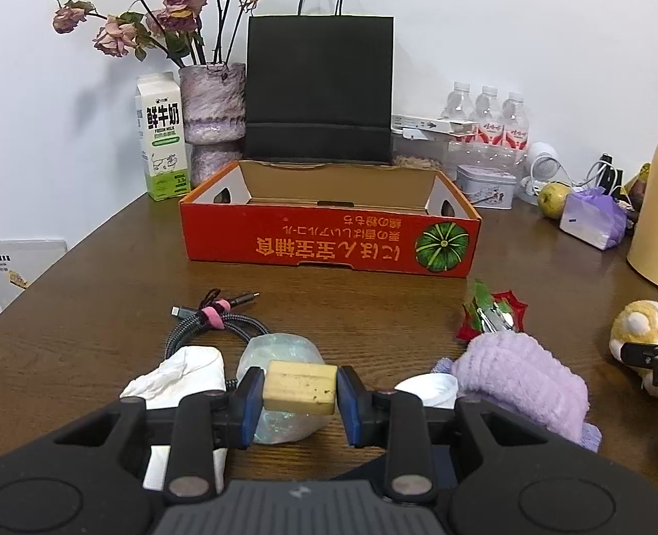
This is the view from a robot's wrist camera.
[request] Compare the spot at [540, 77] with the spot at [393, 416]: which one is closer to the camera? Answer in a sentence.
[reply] Weighing the spot at [540, 77] against the spot at [393, 416] for camera distance, the nearer is the spot at [393, 416].
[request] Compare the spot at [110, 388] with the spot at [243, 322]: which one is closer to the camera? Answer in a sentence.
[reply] Weighing the spot at [110, 388] against the spot at [243, 322] for camera distance, the nearer is the spot at [110, 388].
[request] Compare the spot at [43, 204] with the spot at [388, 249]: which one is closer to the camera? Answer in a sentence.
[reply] Weighing the spot at [43, 204] against the spot at [388, 249] for camera distance, the nearer is the spot at [388, 249].
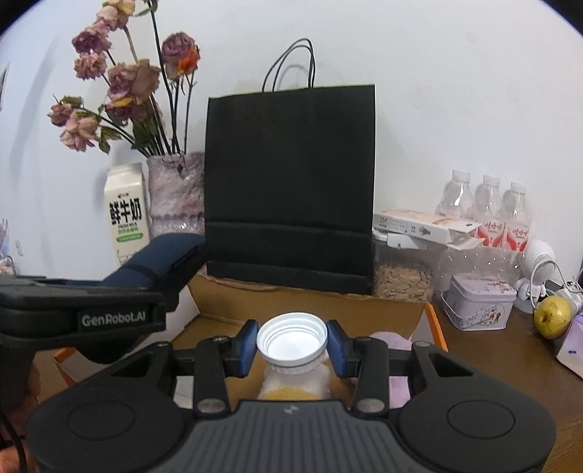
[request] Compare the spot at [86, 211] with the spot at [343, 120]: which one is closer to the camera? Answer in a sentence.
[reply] Weighing the spot at [86, 211] against the spot at [343, 120] for camera distance, the nearer is the spot at [343, 120].
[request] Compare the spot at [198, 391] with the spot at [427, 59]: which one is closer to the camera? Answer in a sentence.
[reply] Weighing the spot at [198, 391] against the spot at [427, 59] for camera distance, the nearer is the spot at [198, 391].
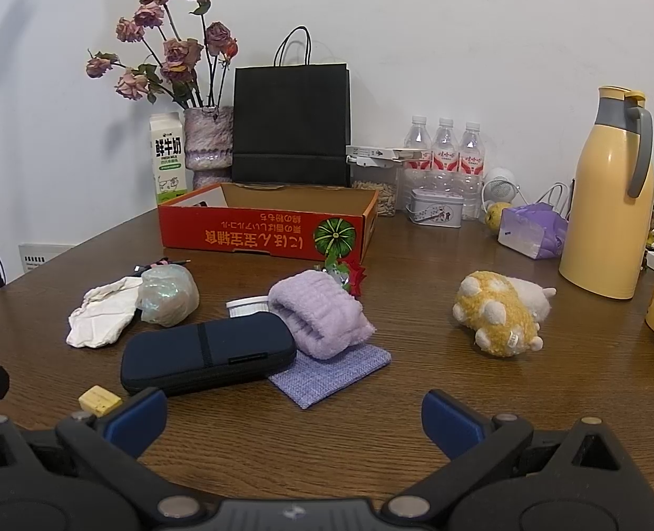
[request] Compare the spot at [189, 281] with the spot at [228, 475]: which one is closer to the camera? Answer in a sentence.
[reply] Weighing the spot at [189, 281] against the spot at [228, 475] for camera distance, the nearer is the spot at [228, 475].
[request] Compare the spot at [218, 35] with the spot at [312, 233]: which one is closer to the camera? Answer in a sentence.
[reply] Weighing the spot at [218, 35] against the spot at [312, 233] for camera distance, the nearer is the spot at [312, 233].
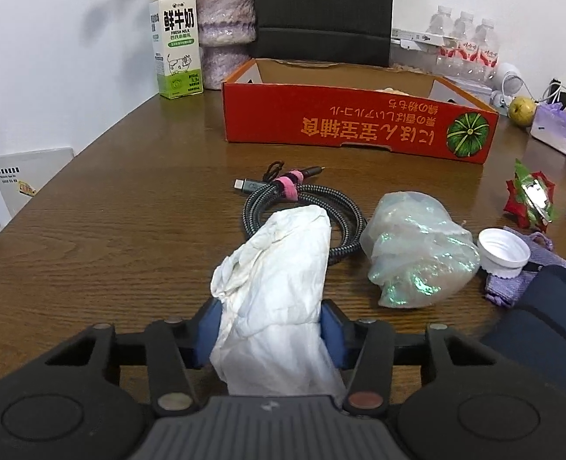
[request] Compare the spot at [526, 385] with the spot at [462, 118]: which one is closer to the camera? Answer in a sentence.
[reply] Weighing the spot at [526, 385] against the spot at [462, 118] for camera distance, the nearer is the spot at [526, 385].
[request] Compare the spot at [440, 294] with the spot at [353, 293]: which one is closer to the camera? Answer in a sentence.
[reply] Weighing the spot at [440, 294] against the spot at [353, 293] for camera distance, the nearer is the spot at [440, 294].
